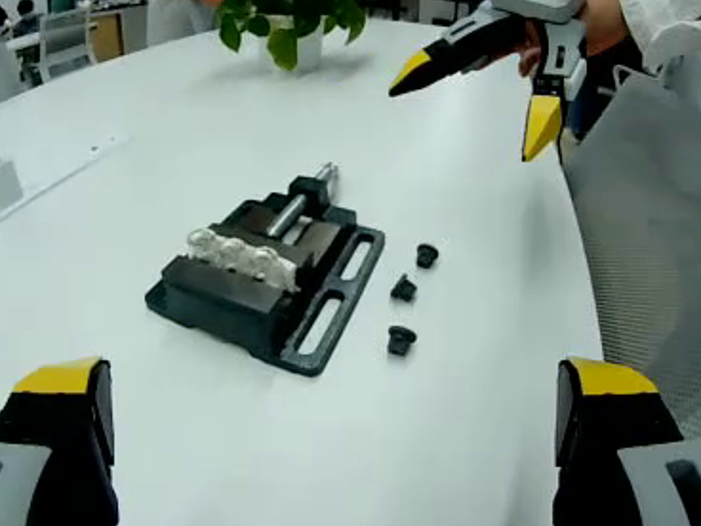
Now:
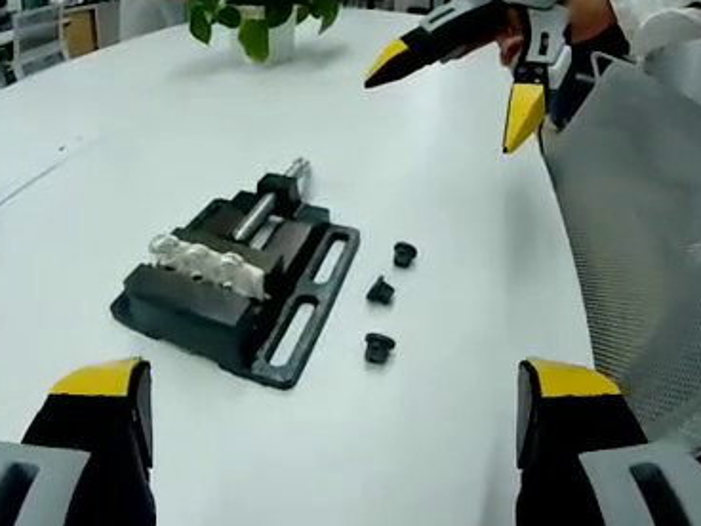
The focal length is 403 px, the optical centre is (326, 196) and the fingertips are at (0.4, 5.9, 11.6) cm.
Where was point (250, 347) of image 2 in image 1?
[280, 336]
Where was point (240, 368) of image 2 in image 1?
[270, 356]
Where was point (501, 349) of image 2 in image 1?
[517, 346]
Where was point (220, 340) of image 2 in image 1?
[252, 329]
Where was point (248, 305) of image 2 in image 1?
[280, 297]
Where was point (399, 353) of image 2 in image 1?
[420, 346]
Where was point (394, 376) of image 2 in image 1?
[415, 367]
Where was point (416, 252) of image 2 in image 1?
[437, 253]
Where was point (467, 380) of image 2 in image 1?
[487, 373]
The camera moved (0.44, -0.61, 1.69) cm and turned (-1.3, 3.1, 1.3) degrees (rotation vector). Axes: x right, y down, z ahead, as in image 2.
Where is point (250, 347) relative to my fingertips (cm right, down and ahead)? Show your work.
In image 1: (280, 336)
Lens distortion: too large to triangulate
Depth ≈ 21.1 cm
Right of the camera ≈ -4.3 cm
Down from the camera ≈ 8.5 cm
Offset = (right, down, depth) - fingertips = (-4.3, 8.5, 21.1) - (0.4, 5.9, 11.6) = (-4.7, 2.6, 9.5) cm
Between the fingers? no
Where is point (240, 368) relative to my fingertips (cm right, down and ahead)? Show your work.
In image 1: (270, 356)
Lens distortion: too large to triangulate
Depth ≈ 20.7 cm
Right of the camera ≈ -4.8 cm
Down from the camera ≈ 9.7 cm
Offset = (right, down, depth) - fingertips = (-4.8, 9.7, 20.7) - (0.4, 5.9, 11.6) = (-5.2, 3.8, 9.1) cm
Between the fingers? no
